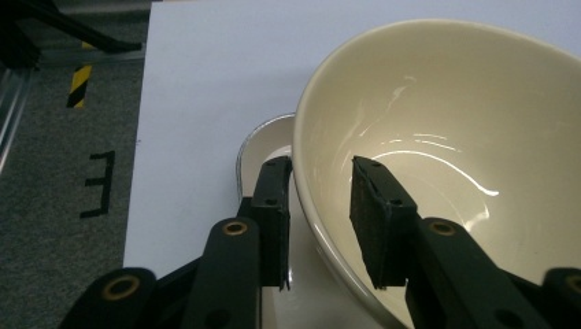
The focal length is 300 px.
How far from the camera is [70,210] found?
2.559ft

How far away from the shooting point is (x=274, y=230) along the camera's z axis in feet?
0.238

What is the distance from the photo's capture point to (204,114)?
0.564 feet

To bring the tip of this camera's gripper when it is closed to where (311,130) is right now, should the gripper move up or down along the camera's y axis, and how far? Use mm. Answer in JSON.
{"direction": "up", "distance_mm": 18}

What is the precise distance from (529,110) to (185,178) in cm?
15.8

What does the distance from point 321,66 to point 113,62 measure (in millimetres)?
1173

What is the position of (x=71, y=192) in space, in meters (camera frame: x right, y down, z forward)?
(-0.597, 0.076, 0.803)

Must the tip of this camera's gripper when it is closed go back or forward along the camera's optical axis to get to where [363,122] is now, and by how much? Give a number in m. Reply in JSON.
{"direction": "forward", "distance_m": 0.020}

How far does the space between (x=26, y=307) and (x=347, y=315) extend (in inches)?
34.31

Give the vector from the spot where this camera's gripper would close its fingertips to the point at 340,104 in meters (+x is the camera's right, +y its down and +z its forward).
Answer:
(0.010, -0.031, 0.002)

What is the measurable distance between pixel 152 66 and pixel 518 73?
19.4 centimetres

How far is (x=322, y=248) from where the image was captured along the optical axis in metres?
0.070

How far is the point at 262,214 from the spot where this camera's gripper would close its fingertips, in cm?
4.5

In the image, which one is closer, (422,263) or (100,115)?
(422,263)

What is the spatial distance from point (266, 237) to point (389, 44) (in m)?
0.088

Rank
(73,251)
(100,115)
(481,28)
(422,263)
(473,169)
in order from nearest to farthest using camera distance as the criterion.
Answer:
(422,263)
(481,28)
(473,169)
(73,251)
(100,115)

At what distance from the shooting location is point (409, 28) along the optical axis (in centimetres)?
11.2

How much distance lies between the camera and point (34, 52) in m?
1.010

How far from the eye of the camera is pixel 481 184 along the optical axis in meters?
0.139

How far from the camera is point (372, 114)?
0.133 m

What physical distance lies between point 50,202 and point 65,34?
2.192ft

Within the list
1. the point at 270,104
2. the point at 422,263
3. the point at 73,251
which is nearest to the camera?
the point at 422,263

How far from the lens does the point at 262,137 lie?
148 millimetres

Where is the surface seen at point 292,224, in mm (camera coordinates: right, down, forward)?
(1, 28, 140)

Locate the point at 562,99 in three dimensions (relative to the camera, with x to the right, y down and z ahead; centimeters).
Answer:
(10.4, -2.5, 11.3)

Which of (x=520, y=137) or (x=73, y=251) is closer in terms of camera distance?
(x=520, y=137)
